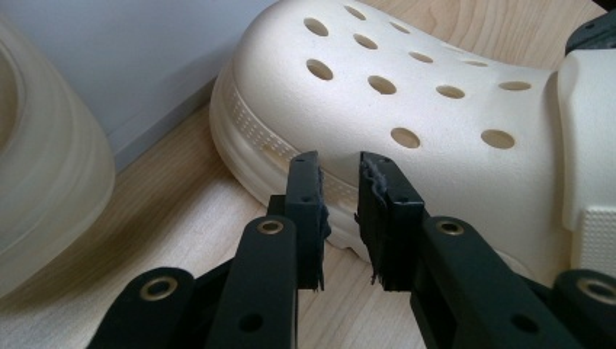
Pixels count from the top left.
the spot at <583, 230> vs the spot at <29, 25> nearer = The spot at <583, 230>.
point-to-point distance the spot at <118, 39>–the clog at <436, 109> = 15.3 cm.
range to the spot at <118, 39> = 15.5 cm.
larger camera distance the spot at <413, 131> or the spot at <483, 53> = The spot at <483, 53>.
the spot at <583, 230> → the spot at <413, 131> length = 4.8 cm.
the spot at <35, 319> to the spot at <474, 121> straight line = 16.2 cm.
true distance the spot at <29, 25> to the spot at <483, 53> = 28.5 cm.
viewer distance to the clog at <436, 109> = 9.7 cm.
